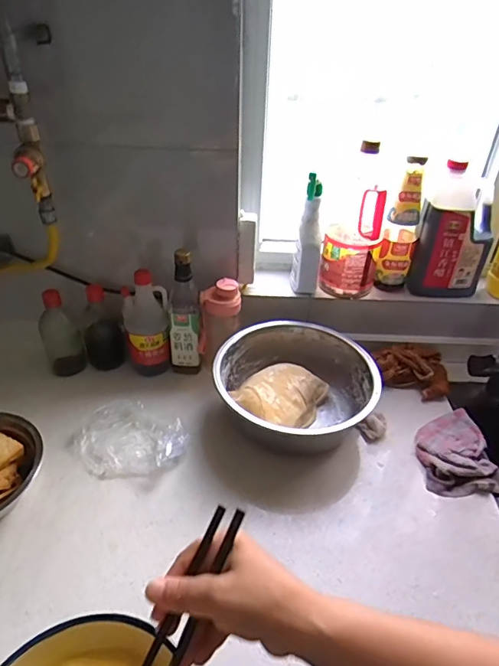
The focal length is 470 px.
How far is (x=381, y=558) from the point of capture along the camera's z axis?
703 millimetres

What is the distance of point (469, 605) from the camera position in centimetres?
64.2

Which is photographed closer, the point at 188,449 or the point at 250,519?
the point at 250,519

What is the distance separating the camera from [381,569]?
688 millimetres

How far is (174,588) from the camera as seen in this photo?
33.4cm

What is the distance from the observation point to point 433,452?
2.742 ft

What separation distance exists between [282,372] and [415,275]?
383mm

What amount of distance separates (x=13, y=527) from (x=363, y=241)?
79.3cm

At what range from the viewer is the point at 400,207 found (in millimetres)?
938

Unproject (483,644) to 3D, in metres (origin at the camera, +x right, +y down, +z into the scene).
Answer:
(0.167, 0.223, 0.333)

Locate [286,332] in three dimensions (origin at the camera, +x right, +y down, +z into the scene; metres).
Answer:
(0.079, -0.001, 0.986)

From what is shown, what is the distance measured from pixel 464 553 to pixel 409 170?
68.3 centimetres

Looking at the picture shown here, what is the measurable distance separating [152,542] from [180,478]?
11.8cm

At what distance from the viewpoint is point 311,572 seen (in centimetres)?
67.6

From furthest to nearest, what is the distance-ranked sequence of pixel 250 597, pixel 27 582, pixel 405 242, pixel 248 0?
pixel 405 242 → pixel 248 0 → pixel 27 582 → pixel 250 597

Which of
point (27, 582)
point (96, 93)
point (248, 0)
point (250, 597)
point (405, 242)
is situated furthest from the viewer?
point (405, 242)

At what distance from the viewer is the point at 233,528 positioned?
35.2cm

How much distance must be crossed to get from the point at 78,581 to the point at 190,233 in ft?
2.186

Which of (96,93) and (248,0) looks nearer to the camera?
(248,0)

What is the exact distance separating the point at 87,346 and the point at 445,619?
0.793 m

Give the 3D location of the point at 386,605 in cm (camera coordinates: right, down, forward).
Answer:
(19.2, 38.0, 65.0)

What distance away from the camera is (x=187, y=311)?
2.993ft
